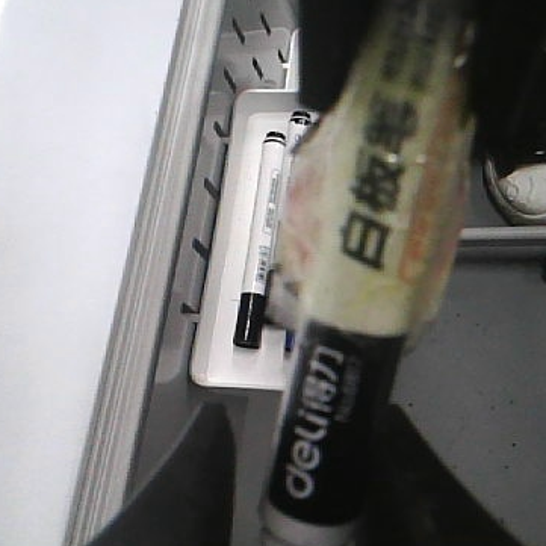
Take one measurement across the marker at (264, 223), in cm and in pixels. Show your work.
Actual size ≈ 14.2 cm
Opposite edges: (246, 346), (278, 132)
Apparent size = sqrt((278 - 246)^2 + (346 - 132)^2) = 216 px
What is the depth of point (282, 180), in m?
0.47
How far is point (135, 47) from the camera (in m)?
0.32
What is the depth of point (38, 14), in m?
0.30
